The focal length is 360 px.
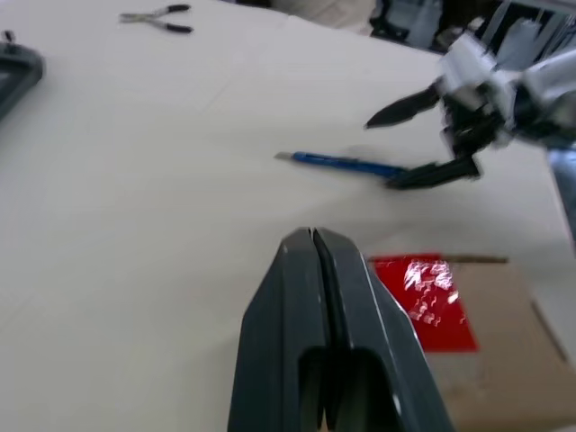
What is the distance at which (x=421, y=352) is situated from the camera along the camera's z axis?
0.198 feet

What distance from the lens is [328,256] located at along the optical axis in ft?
0.243

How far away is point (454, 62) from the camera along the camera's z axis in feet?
0.964

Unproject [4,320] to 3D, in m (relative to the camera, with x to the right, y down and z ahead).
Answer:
(-0.178, 0.065, 0.221)

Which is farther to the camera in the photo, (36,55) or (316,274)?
(36,55)

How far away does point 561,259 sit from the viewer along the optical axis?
1.002 ft

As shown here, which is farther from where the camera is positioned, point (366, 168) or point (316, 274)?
point (366, 168)

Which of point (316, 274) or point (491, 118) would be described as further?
point (491, 118)

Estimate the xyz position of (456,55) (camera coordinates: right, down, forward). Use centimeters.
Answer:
(14.1, -13.6, 29.4)

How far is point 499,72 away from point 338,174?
15.7 cm

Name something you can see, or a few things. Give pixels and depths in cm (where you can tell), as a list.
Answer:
- red tape (423, 301)
- blue cutter (347, 164): 34.8 cm

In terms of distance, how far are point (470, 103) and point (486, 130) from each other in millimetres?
26

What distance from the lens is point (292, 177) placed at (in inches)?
13.12

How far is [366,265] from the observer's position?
2.84 inches

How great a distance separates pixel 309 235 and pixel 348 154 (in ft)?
0.961

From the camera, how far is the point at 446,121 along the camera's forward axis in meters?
0.310

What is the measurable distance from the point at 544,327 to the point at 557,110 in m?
0.184

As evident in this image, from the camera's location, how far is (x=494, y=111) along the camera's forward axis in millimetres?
282
